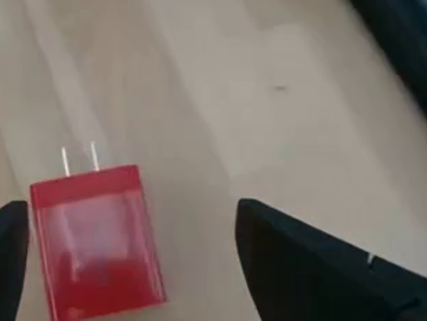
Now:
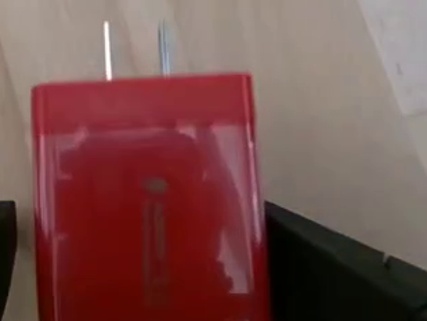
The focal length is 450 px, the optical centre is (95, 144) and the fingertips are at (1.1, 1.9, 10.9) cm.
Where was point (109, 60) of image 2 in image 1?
[66, 164]
